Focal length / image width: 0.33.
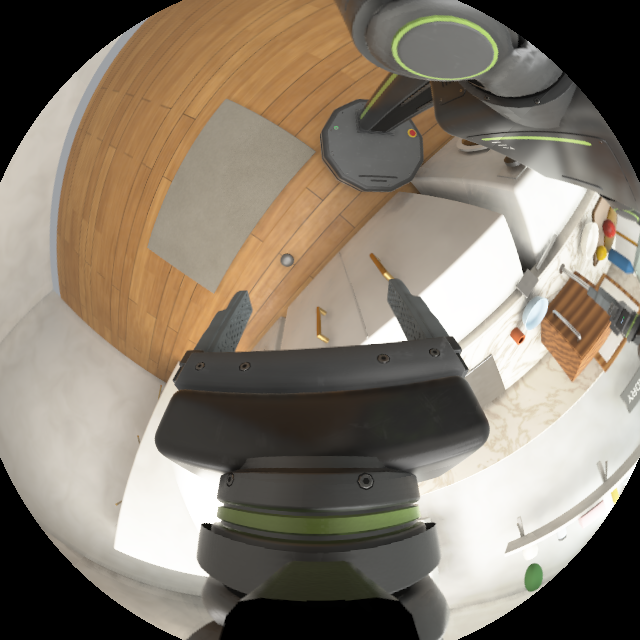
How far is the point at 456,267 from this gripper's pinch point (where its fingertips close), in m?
0.49

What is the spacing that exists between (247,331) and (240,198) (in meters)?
1.04

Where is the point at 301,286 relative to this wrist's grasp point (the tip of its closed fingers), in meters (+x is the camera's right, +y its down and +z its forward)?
(-0.128, -0.214, 1.284)

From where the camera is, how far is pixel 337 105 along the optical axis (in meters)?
0.74

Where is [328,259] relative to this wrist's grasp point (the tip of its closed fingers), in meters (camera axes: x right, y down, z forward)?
(0.057, -0.376, 1.172)

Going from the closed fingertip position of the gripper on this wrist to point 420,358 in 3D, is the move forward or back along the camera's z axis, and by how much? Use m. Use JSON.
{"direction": "back", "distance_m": 0.094}

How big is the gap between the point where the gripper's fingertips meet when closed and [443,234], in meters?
0.61

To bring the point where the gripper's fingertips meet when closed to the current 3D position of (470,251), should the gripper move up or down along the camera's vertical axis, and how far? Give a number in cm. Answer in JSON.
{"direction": "up", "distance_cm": 16.3}

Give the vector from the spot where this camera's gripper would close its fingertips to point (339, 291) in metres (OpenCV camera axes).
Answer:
(0.091, -0.111, 0.791)

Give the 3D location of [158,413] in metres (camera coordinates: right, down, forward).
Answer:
(-1.459, 0.845, 1.367)

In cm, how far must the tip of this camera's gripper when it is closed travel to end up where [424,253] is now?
57.5

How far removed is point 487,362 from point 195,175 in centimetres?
181.6

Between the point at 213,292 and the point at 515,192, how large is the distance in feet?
5.76

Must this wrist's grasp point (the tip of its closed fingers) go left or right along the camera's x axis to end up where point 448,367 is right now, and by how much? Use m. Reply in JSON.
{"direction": "right", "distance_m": 0.047}

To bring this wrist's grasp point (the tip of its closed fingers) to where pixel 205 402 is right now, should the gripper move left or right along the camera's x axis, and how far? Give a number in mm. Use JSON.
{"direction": "left", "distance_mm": 37}

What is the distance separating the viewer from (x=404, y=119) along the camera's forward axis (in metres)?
0.47

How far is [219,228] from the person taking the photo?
3.786ft

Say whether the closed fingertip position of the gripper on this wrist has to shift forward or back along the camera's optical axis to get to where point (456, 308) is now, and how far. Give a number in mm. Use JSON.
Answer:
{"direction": "forward", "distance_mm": 382}

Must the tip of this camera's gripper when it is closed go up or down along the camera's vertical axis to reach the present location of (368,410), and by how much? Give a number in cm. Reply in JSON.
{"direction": "down", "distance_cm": 4.5}

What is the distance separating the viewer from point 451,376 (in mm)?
61
